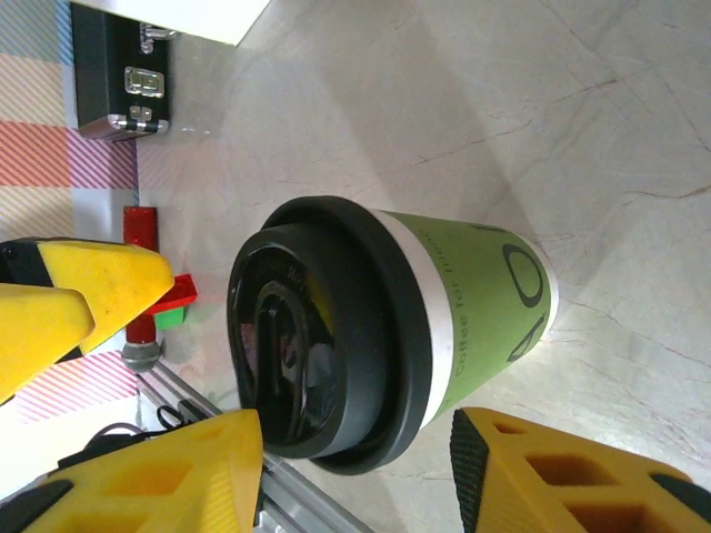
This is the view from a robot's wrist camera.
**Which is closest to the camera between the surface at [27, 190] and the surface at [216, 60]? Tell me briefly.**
The surface at [216, 60] is closer to the camera.

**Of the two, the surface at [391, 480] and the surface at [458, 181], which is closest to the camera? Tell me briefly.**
I'd say the surface at [458, 181].

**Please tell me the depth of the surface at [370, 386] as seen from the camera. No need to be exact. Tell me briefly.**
Roughly 11 cm from the viewpoint.

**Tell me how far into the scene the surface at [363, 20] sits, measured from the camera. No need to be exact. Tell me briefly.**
Looks like 27 cm.

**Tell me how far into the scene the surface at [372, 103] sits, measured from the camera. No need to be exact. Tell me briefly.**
Maybe 27 cm.

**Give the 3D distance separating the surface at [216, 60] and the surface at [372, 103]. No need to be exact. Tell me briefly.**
Estimated: 23 cm.

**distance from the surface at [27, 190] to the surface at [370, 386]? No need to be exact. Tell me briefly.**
About 69 cm.

